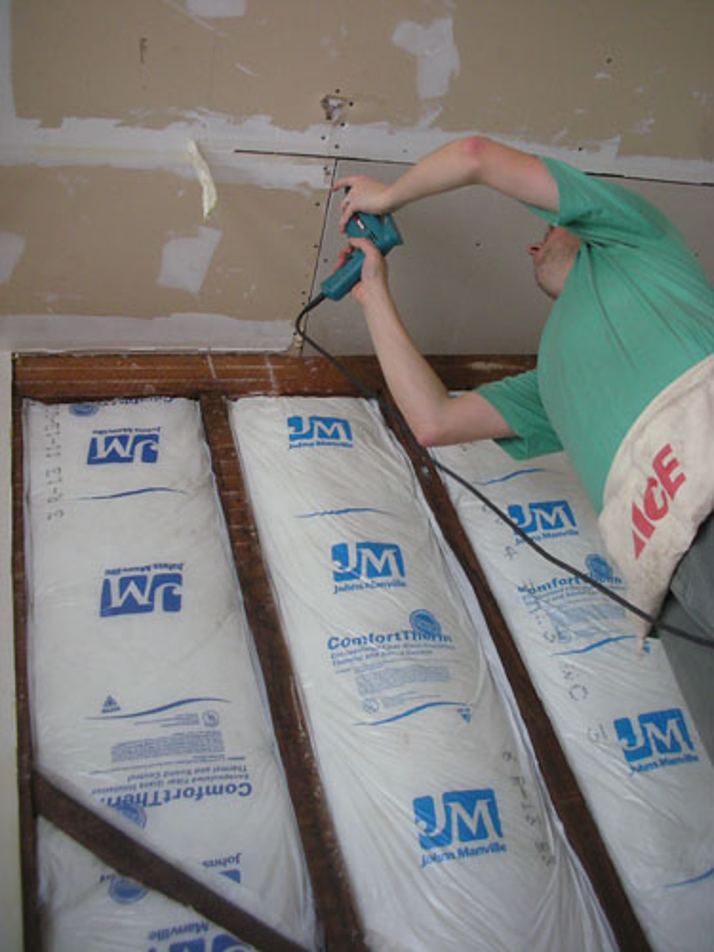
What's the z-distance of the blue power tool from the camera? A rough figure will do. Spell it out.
Two hundred ninety-one centimetres
